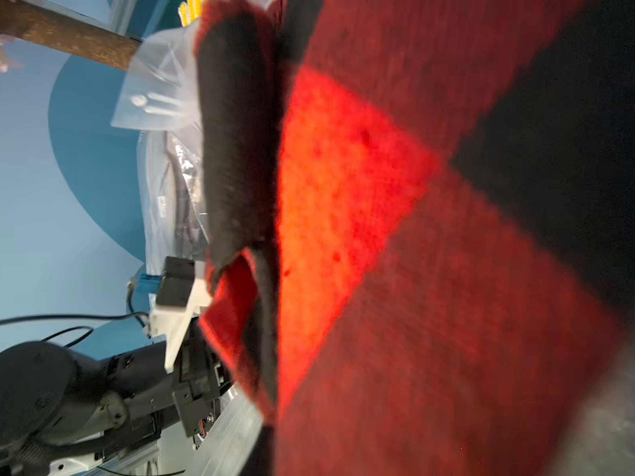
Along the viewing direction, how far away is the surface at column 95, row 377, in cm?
21.5 centimeters

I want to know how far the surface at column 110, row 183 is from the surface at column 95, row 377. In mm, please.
661 millimeters

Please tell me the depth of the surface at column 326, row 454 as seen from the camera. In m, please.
0.062 meters

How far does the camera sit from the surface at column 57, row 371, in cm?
17.9 centimeters

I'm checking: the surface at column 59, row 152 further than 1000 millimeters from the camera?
Nope

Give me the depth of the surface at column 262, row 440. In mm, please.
63 millimeters

